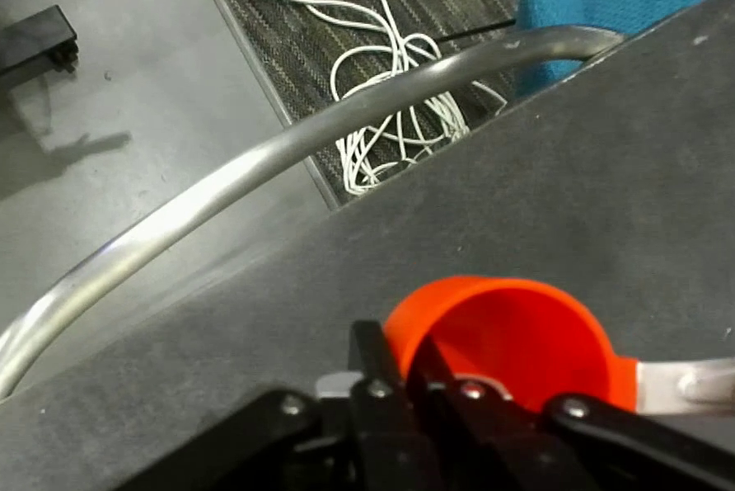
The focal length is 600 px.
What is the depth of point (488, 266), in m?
0.324
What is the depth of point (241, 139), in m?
1.175
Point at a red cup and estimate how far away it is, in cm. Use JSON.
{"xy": [511, 331], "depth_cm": 18.2}
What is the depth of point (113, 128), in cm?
110.1
